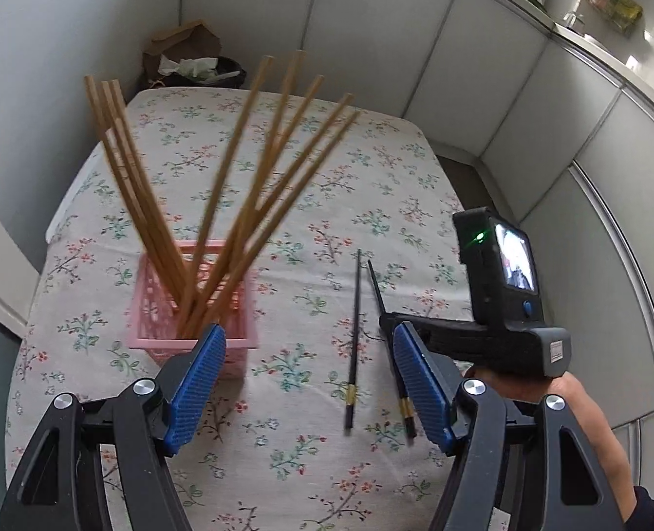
The pink basket is how far from the camera (inches)?
7.6 in

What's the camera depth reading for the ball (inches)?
The camera can't see the ball from here.

